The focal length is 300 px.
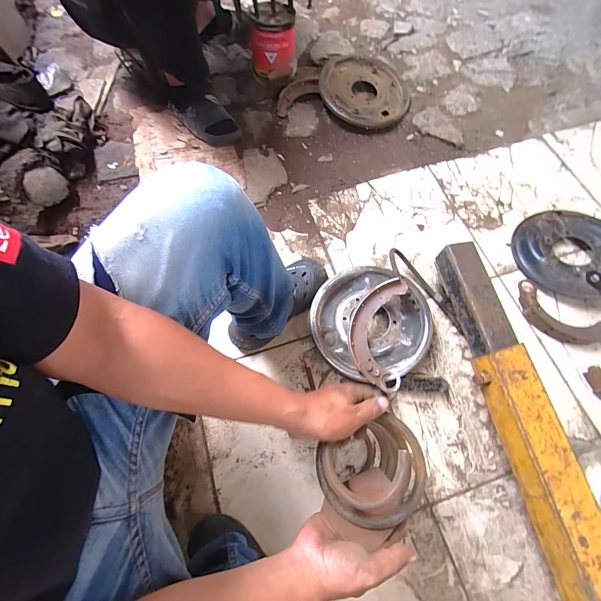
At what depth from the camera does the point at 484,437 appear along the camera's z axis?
62.8 centimetres

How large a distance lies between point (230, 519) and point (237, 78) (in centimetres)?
127.8

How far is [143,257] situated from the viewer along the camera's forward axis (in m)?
0.285

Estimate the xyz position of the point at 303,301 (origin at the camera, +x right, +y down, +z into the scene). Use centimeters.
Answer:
(0.7, 0.1, 70.3)

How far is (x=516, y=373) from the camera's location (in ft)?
1.694

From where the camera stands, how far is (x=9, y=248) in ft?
0.645

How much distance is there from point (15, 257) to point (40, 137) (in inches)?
33.71

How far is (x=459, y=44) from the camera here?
1.094m

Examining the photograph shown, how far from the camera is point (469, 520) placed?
1.890ft

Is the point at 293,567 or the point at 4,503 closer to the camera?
the point at 4,503

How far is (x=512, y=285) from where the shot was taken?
74.4 cm

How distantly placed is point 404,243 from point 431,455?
51.6 centimetres

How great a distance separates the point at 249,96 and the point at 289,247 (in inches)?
23.32

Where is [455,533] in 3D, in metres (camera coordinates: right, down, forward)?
(0.299, 0.449, 0.572)

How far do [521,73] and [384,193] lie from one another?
731 mm

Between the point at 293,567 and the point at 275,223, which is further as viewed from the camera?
the point at 275,223

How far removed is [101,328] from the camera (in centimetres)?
25.3

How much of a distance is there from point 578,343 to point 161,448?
868 millimetres

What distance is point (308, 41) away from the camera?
3.741ft

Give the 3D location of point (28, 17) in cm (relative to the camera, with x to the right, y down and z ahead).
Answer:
(-103.7, -108.0, 113.2)

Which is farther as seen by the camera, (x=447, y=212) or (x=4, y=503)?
(x=447, y=212)

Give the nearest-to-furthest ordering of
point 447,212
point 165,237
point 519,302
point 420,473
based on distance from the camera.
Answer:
point 165,237
point 420,473
point 519,302
point 447,212

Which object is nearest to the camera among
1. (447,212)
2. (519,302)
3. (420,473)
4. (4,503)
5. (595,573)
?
(4,503)
